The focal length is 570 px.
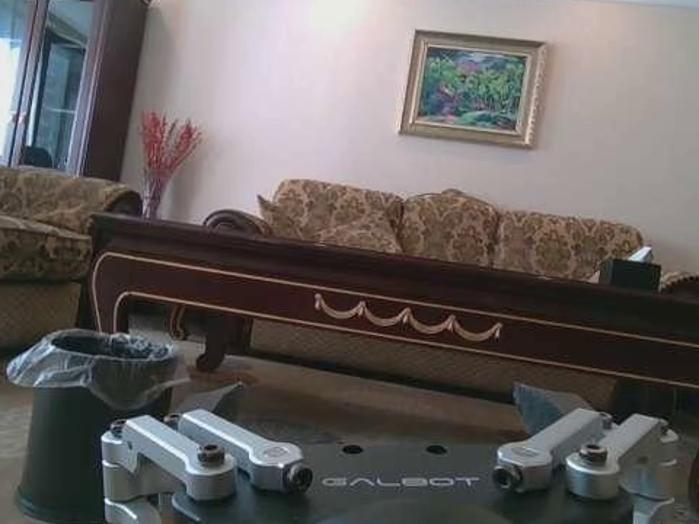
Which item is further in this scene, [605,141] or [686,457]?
[605,141]

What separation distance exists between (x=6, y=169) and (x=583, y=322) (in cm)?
222.6

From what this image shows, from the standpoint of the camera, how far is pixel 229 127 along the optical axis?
3699 millimetres

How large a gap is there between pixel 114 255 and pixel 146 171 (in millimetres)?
2258

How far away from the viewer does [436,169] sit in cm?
348.0

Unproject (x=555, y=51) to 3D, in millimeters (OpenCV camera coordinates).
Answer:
(1234, -1263, 3404)

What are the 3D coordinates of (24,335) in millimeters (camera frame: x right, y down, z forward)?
(-1077, 244, 1883)

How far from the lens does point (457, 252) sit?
120.23 inches

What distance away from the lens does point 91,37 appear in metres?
3.422

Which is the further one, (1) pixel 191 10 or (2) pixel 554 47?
(1) pixel 191 10

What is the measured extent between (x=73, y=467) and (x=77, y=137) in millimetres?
2986

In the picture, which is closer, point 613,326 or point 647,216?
point 613,326

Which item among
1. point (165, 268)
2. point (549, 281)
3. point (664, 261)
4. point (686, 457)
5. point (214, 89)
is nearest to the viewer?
point (549, 281)

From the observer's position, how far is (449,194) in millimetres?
3269

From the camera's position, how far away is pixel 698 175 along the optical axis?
323.3 centimetres

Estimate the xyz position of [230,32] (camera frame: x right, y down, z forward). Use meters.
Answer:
(-0.777, -1.503, 3.735)

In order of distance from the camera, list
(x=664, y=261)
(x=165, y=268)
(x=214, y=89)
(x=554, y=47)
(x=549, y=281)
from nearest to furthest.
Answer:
1. (x=549, y=281)
2. (x=165, y=268)
3. (x=664, y=261)
4. (x=554, y=47)
5. (x=214, y=89)

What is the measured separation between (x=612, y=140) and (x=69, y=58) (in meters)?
3.315

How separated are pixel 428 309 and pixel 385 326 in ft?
0.375

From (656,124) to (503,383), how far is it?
6.353 ft

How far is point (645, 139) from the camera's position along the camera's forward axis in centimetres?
329.2

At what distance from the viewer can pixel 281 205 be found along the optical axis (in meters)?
3.262

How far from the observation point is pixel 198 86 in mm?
3746
